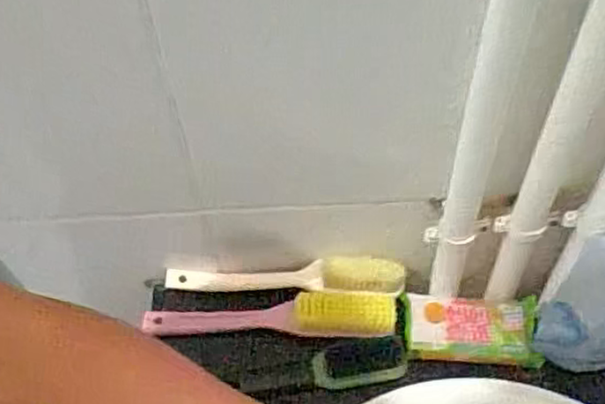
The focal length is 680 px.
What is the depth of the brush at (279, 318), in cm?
61.2
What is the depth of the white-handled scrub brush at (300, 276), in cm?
62.0
